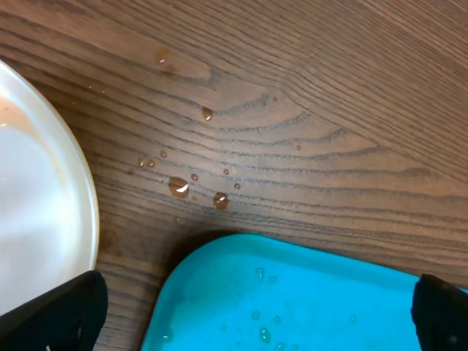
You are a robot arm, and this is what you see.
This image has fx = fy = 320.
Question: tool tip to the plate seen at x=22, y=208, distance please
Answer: 13 cm

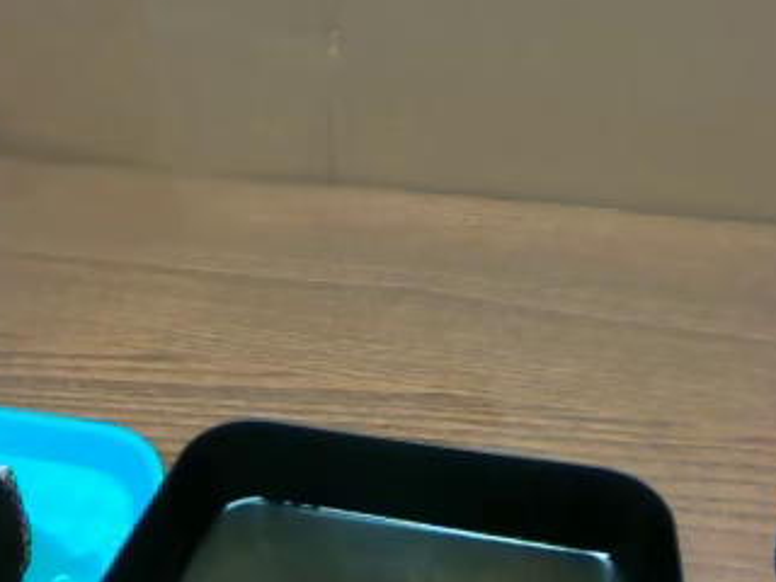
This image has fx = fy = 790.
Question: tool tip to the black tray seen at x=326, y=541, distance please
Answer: 24 cm

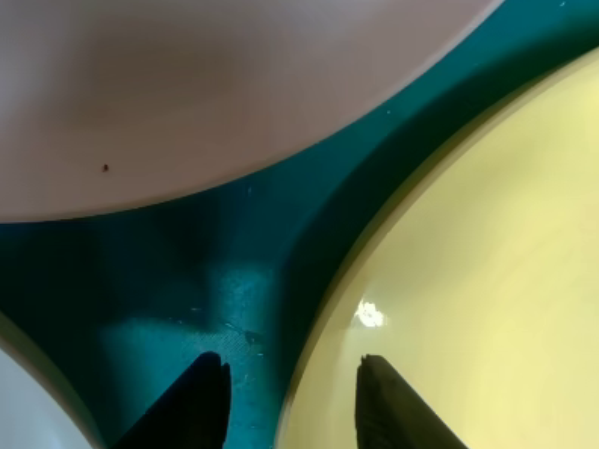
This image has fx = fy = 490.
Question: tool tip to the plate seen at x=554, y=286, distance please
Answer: 6 cm

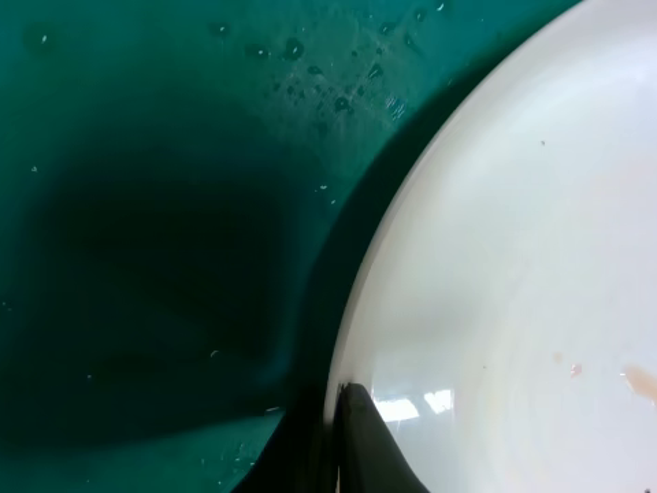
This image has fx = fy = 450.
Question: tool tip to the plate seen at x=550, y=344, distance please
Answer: 6 cm

